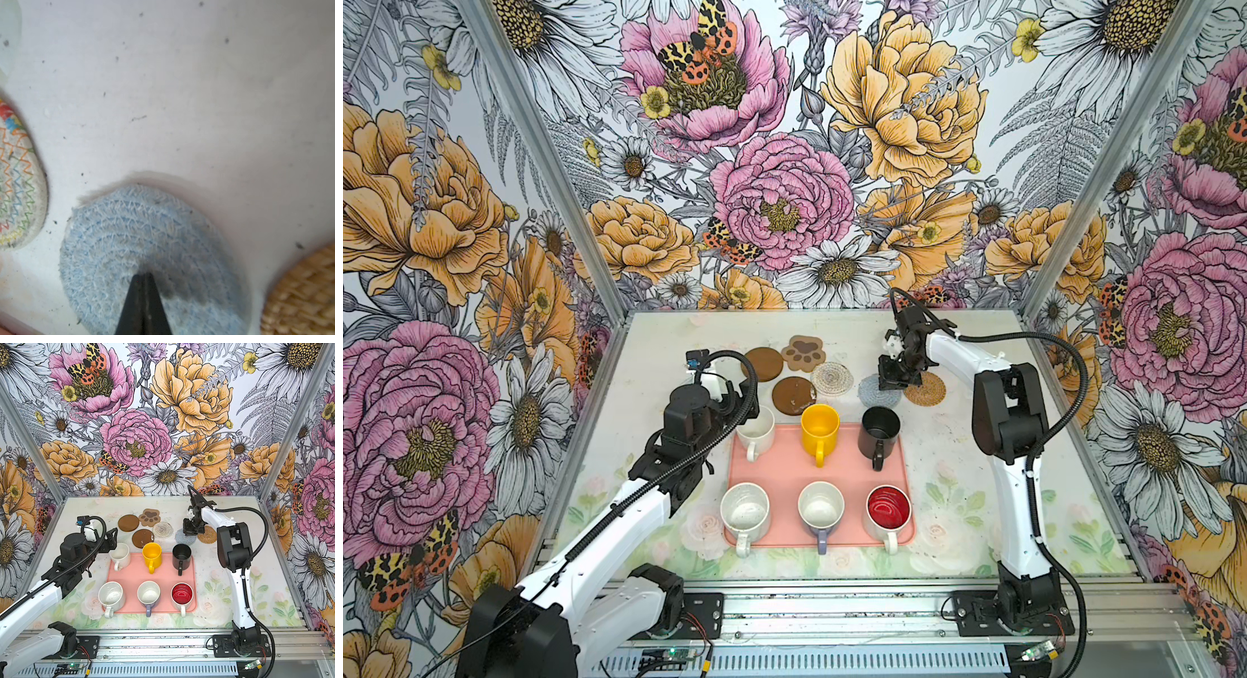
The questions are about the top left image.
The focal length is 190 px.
[request] Between the spot at pixel 239,99 and the pale blue disc seen at 140,231, what's the distance (centimetres)?
[reply] 6.6
[request] Tell me the distance from the viewpoint to the spot at pixel 239,99. Give it in centimetres.
[reply] 7.5
[request] What depth does the camera see the pale blue disc seen at 140,231 at (centimetres)?
[reply] 8.8
[request] Find the real distance, not the image one, between the spot at pixel 104,90 and the spot at pixel 140,235. Give it in centimetres.
[reply] 6.6
[request] Tell me if the spot at pixel 140,235 is beyond 20 cm from the camera. (Y/N)
[reply] N
[request] Less than 20 cm between the lens and the spot at pixel 254,313? (Y/N)
[reply] Y
